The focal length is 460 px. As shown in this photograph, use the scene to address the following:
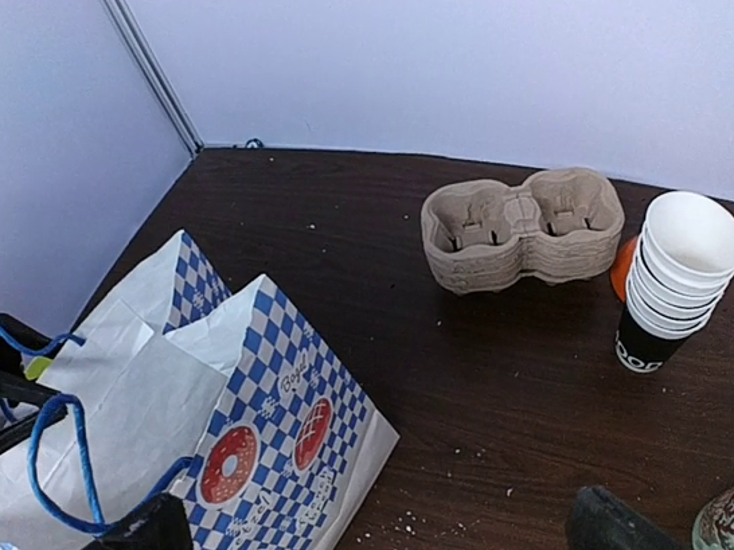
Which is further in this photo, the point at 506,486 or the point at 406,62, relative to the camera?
the point at 406,62

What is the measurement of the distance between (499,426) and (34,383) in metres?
0.40

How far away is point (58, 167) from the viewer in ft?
2.16

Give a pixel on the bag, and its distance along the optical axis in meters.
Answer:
(273, 432), 0.268 meters

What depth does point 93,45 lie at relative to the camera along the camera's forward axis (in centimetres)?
65.7

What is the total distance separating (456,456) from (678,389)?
0.820ft

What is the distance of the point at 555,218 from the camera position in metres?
0.48

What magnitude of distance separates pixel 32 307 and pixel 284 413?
0.66 metres

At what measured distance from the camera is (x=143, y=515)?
0.08 m

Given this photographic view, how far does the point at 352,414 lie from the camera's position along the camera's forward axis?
1.155 ft

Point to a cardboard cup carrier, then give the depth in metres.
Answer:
(523, 225), 0.446 metres

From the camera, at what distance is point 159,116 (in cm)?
84.3

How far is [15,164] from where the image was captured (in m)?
0.58

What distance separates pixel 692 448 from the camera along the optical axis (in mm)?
354

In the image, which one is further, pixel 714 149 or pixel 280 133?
pixel 280 133

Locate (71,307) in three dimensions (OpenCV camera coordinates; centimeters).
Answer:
(-55.2, 5.9, 73.0)

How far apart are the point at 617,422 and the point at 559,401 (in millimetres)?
66

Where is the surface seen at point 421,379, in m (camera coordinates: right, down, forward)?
(0.059, 0.113, 0.481)

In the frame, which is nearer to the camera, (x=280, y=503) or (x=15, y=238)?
(x=280, y=503)
